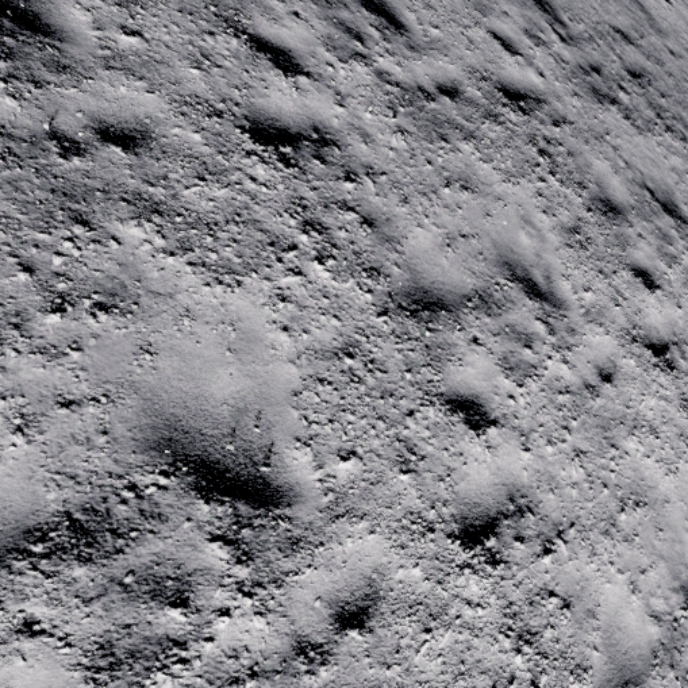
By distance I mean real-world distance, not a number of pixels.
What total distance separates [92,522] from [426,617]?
8.61ft

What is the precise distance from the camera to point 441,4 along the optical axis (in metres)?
5.95

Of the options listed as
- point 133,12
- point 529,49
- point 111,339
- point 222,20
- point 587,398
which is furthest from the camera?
point 529,49

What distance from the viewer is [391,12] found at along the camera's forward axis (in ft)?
17.7

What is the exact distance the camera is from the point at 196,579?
9.55 feet

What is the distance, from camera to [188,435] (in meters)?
3.05

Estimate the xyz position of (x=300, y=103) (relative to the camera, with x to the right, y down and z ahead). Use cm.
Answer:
(-45, -249, 429)

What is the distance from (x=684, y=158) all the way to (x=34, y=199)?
10.3 m

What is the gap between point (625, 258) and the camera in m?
6.30

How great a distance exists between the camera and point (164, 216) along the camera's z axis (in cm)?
334

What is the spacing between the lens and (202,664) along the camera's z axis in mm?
2836

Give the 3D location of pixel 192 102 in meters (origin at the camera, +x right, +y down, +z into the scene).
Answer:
(-1.37, -2.18, 3.72)

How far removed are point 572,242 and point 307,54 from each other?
4.10 m

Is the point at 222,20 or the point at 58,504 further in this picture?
the point at 222,20

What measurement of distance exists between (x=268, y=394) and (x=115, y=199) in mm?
1900

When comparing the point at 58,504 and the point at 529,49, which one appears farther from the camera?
the point at 529,49

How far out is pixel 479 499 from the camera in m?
4.12

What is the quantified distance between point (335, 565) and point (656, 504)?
4.18 metres

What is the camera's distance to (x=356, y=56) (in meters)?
4.87

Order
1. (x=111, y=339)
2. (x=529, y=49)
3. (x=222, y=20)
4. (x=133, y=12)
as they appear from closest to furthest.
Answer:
1. (x=111, y=339)
2. (x=133, y=12)
3. (x=222, y=20)
4. (x=529, y=49)

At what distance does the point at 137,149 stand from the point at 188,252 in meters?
0.96

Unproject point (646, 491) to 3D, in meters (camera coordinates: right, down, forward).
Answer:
(3.52, 1.69, 5.28)
